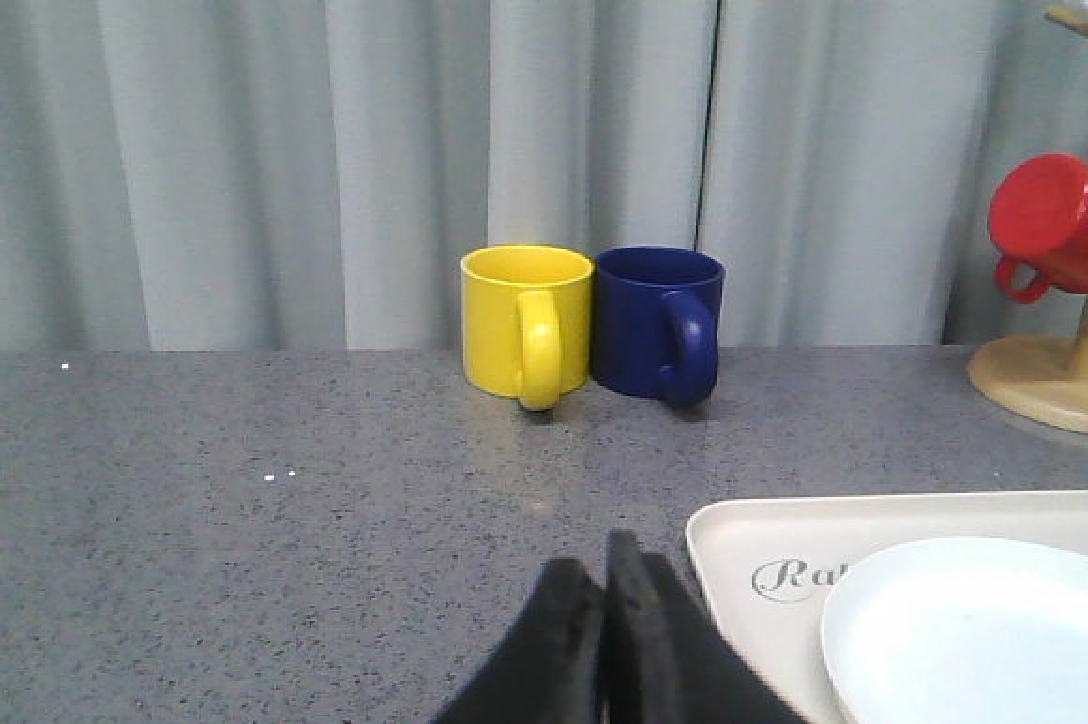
(1) Which direction, right or left, gets the round white plate at (1015, 679) over to the yellow mug at (528, 291)?
Solution: Left.
(2) What horizontal direction, left or right, takes the navy mug at (657, 295) to the red mug at (1077, 224) in this picture?
Solution: Right.
(3) Is the navy mug at (657, 295) to the left or right of the wooden mug tree in the image?
Solution: Left.
